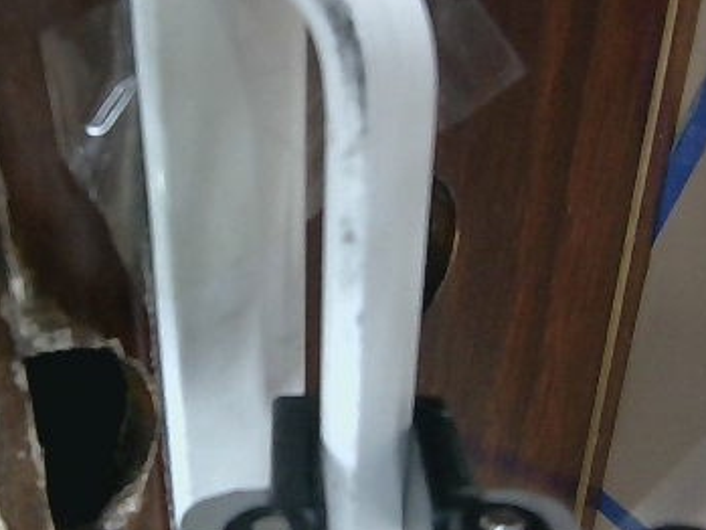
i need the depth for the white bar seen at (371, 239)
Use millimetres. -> 118 millimetres
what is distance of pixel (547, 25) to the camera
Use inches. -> 7.8 inches
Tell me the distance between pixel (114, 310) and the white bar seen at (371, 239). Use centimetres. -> 4.3 centimetres
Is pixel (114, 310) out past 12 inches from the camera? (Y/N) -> N
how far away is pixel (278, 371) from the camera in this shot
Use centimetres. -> 15.8 centimetres
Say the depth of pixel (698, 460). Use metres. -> 0.302 metres
